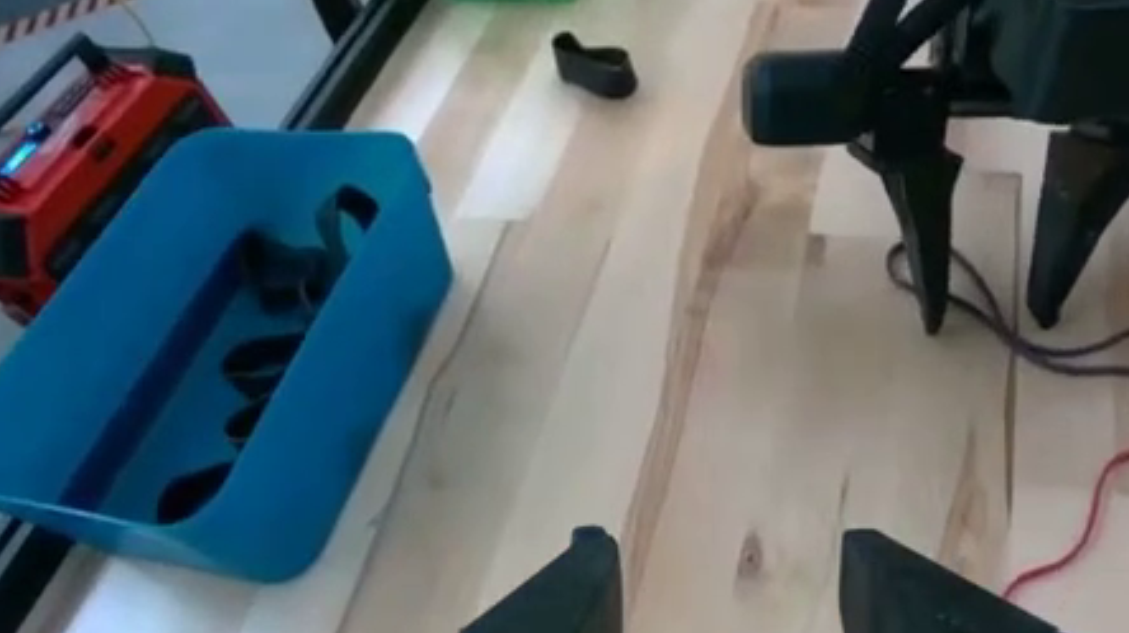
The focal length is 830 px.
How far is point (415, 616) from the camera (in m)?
0.294
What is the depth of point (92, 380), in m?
0.340
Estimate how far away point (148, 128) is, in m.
1.448
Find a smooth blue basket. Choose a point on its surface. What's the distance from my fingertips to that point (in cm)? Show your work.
Where the fingertips would meet: at (734, 564), depth ≈ 11.0 cm
Smooth blue basket: at (87, 423), depth ≈ 33.9 cm
Forward = object depth − fingertip depth = 33.9 − 11.0 = 22.9 cm
Right of the fingertips ≈ -24.7 cm
Down from the fingertips ≈ -1.8 cm
Distance = √(forward² + right² + down²) = √(22.9² + (-24.7)² + (-1.8)²) = 33.7 cm
